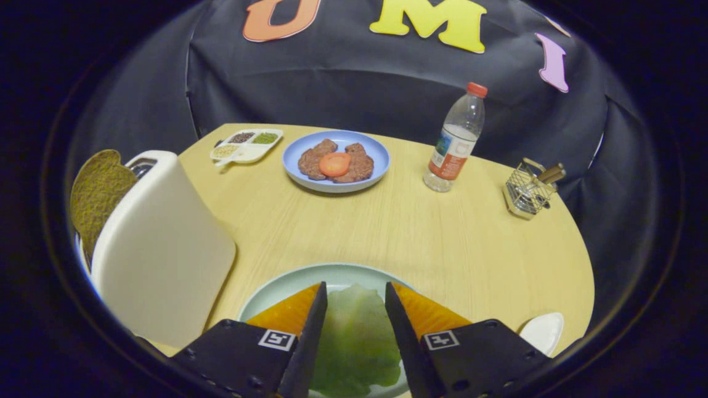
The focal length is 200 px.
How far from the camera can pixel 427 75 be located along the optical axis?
44.7cm

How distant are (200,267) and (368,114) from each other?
0.618 m

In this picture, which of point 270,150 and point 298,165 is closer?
point 298,165

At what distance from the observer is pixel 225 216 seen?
0.862ft

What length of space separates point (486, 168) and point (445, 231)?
12.29 inches

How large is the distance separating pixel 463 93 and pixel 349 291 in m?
0.651

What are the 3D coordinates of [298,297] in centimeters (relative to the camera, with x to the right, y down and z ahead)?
(-3.9, 7.9, 11.8)

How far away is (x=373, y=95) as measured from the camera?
53.1 centimetres

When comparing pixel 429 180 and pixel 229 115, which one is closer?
pixel 429 180

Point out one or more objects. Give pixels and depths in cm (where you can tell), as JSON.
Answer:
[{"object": "white toaster", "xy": [161, 251]}, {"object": "pale green plate", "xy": [281, 285], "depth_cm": 18.1}, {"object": "wire basket", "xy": [530, 190]}, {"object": "blue plate", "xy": [374, 150], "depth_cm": 41.4}, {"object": "divided snack tray", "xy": [246, 145], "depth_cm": 40.3}, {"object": "leafy greens", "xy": [355, 344]}]

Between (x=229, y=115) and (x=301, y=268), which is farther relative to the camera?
(x=229, y=115)

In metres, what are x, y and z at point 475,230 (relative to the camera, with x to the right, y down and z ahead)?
(0.205, 0.062, 0.287)

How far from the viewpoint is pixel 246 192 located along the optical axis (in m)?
0.310

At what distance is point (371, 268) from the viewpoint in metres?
0.194

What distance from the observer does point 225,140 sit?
0.414 m

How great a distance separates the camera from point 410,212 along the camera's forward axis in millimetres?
310

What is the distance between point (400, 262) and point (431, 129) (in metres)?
0.528

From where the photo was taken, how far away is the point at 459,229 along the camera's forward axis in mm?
287
